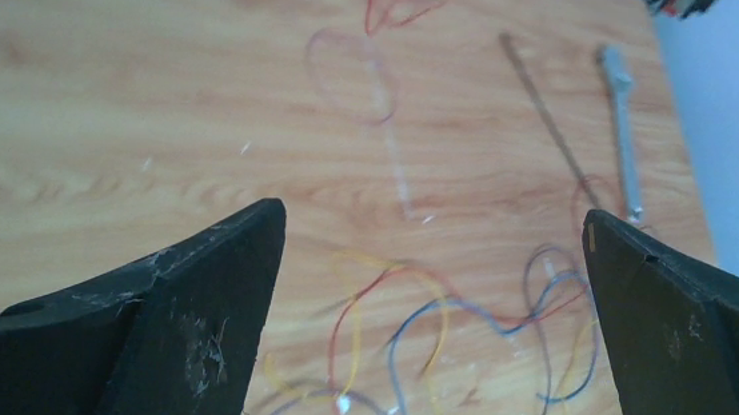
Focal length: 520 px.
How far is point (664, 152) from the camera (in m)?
0.756
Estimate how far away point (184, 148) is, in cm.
34.5
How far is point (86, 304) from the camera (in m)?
0.074
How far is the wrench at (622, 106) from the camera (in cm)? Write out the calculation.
Physical size ≈ 23.8 cm
Edges: (612, 46), (642, 218)
Apparent size = √((642 − 612)² + (218 − 46)²) = 175 px
Distance = focal length × physical size / apparent size = 520 × 23.8 / 175 = 70.7 cm
